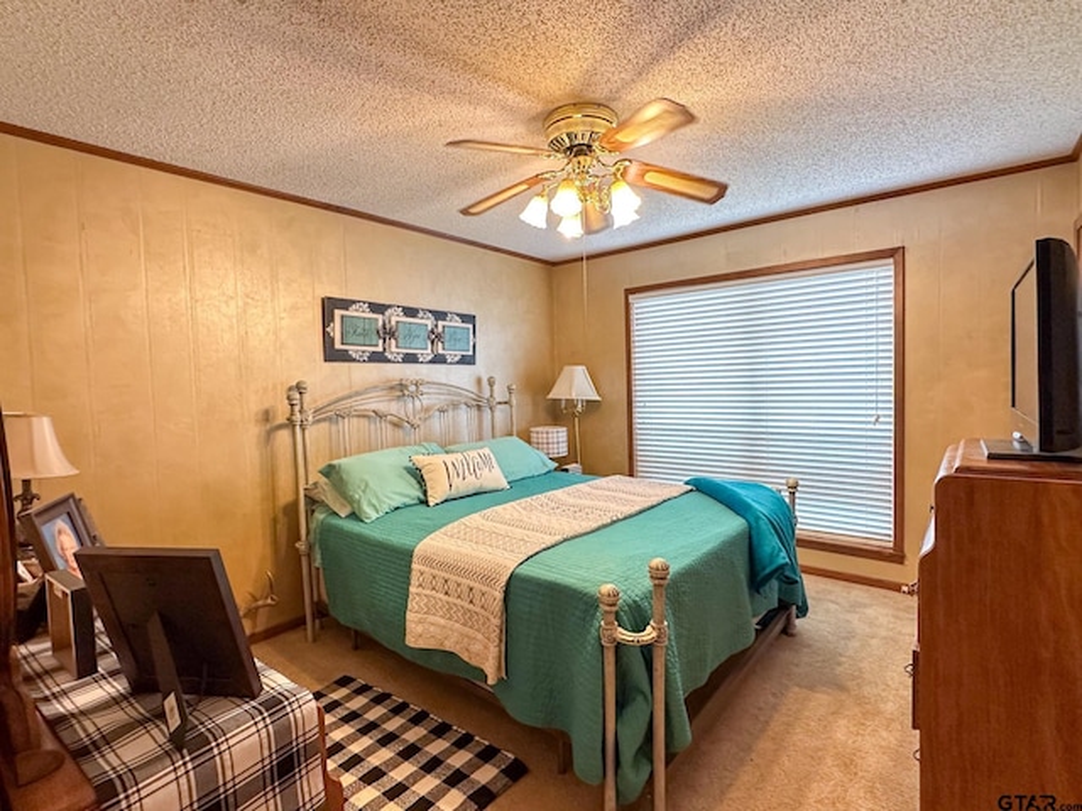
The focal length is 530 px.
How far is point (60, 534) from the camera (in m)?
1.433
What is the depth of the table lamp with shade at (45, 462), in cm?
188.1
